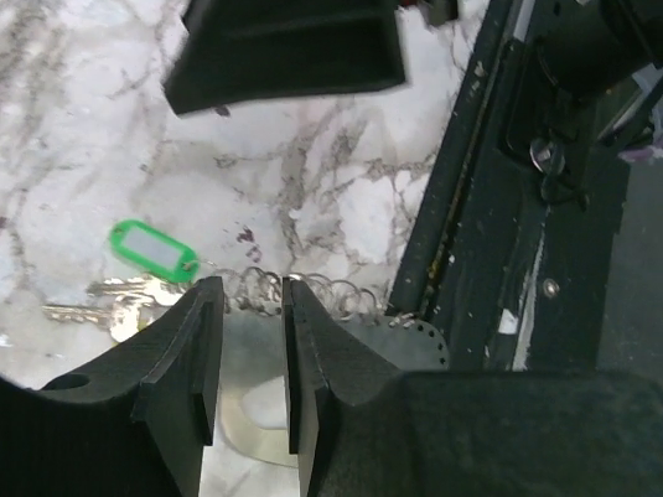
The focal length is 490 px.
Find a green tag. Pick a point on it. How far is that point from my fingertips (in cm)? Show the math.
Where the fingertips would meet: at (252, 290), depth ≈ 14.9 cm
Green tag: at (156, 252), depth ≈ 25.9 cm
Forward = object depth − fingertip depth = 25.9 − 14.9 = 11.0 cm
Right of the fingertips ≈ -5.6 cm
Down from the fingertips ≈ -0.7 cm
Total distance = √(forward² + right² + down²) = √(11.0² + (-5.6)² + (-0.7)²) = 12.4 cm
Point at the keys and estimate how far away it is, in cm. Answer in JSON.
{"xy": [127, 320], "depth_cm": 24.5}
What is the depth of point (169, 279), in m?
0.26
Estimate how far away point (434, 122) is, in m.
0.34
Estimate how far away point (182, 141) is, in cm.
28.1
